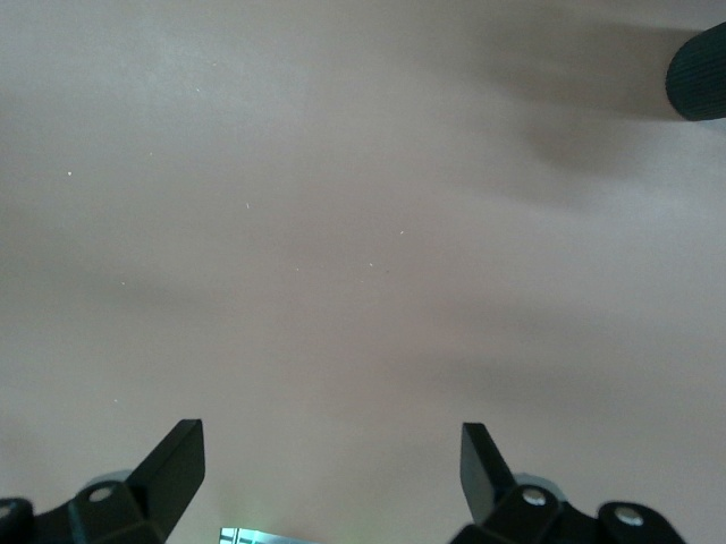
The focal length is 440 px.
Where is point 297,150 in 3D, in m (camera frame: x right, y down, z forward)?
(-0.081, -0.147, 0.520)

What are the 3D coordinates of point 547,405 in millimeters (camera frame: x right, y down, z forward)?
(246, 179, 593)

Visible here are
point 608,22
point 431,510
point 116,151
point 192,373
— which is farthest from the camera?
point 431,510

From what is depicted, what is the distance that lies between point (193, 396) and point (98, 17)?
474 millimetres

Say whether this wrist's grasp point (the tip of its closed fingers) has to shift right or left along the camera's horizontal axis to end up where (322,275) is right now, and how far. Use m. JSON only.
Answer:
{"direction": "left", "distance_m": 0.044}

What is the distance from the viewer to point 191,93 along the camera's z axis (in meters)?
0.507

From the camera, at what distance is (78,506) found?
100mm

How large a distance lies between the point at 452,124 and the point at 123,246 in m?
0.433

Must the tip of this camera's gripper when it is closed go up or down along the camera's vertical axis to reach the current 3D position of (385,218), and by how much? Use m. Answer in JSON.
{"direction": "up", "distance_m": 0.128}

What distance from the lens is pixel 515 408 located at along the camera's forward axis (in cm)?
59.4

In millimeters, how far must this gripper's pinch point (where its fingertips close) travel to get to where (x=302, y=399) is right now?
454

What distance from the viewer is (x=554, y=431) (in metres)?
0.602

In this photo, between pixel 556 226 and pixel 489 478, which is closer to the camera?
pixel 489 478

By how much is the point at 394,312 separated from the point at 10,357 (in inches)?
20.55

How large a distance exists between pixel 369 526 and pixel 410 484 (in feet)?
0.309

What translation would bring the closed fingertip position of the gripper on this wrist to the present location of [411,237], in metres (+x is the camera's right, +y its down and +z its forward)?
(0.067, -0.105, 0.379)

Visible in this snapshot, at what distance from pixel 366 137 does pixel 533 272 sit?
0.870 ft

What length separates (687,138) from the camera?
510 mm

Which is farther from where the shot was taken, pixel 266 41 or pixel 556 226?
pixel 556 226

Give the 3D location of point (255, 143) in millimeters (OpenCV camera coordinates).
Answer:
(-130, -155, 519)

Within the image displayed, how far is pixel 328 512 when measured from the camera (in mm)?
639

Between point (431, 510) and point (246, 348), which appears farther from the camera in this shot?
point (431, 510)

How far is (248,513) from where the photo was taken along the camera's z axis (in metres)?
0.643

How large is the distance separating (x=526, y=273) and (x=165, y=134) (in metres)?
0.472

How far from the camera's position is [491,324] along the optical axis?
56.7 cm

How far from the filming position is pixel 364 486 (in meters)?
0.628

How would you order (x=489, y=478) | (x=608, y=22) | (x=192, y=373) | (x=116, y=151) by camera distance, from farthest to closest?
(x=192, y=373), (x=116, y=151), (x=608, y=22), (x=489, y=478)
